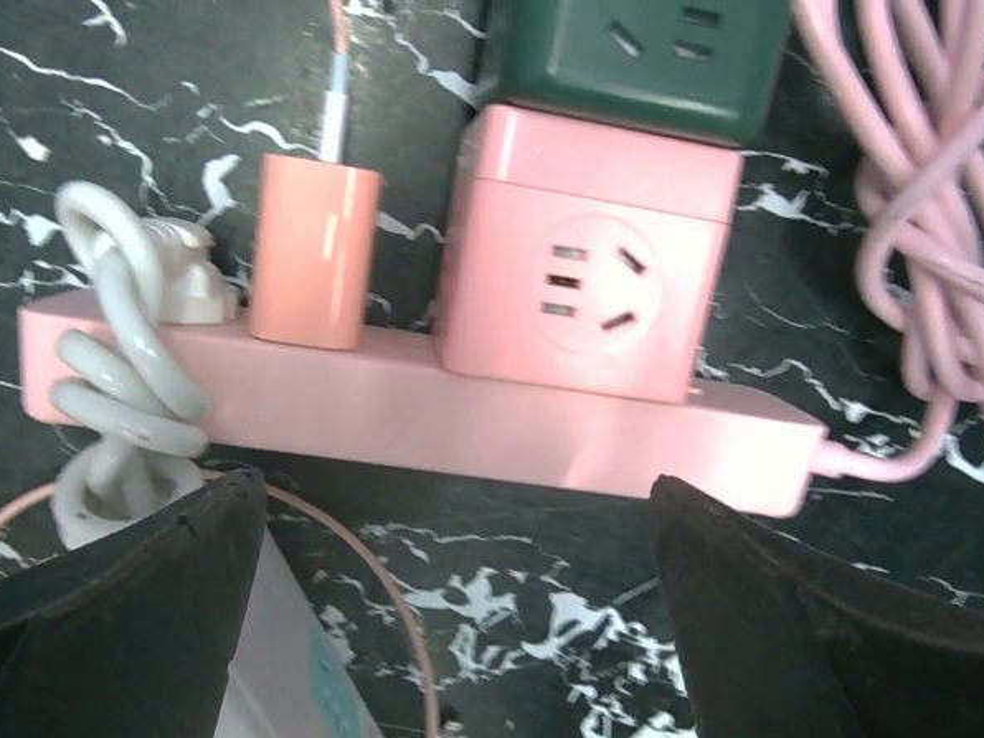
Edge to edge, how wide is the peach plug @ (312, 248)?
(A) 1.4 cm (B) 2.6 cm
B
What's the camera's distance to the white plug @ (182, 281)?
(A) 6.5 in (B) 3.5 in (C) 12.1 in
A
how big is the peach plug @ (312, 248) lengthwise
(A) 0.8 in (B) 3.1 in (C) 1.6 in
C
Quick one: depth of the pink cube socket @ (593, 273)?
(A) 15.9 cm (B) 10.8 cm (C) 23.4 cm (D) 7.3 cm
A
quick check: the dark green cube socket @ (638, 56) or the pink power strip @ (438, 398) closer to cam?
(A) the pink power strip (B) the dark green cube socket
B
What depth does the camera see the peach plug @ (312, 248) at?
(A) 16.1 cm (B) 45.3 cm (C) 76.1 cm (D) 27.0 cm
A
